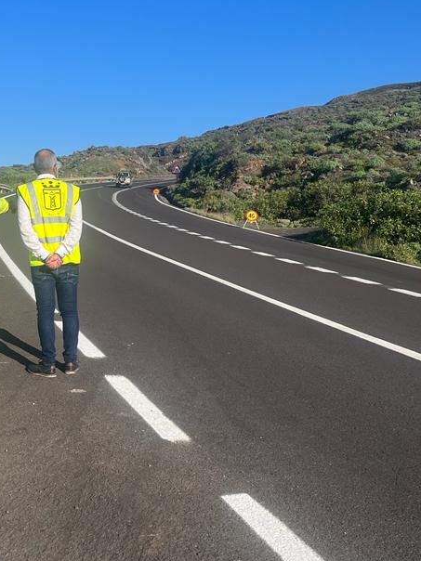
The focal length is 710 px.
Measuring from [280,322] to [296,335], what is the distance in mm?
815

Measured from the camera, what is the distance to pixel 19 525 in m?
3.61

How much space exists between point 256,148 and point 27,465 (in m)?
50.6

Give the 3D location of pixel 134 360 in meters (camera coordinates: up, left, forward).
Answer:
(-0.79, 0.75, 7.00)

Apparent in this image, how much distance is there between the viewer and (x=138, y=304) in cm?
1038

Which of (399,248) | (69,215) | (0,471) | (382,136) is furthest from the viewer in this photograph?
(382,136)

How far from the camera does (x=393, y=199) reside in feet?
68.9

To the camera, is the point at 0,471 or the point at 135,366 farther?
the point at 135,366

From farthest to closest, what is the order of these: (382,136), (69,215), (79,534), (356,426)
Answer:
1. (382,136)
2. (69,215)
3. (356,426)
4. (79,534)

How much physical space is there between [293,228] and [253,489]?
80.8ft

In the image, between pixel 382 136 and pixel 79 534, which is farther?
pixel 382 136

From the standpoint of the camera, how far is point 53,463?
14.5 ft

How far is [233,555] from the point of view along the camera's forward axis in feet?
11.0

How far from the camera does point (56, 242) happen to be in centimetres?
627

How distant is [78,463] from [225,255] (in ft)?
42.5

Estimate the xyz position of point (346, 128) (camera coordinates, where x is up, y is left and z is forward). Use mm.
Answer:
(11308, -10057, 53833)

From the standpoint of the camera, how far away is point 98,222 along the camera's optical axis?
93.8 ft

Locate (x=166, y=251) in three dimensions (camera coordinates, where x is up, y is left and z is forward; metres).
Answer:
(0.75, 1.12, 18.15)

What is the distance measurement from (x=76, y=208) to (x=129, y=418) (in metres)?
2.05

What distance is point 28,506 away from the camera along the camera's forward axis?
381 centimetres

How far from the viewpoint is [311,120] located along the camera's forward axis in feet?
262

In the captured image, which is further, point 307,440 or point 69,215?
point 69,215

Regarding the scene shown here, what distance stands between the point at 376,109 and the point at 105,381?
6800 cm
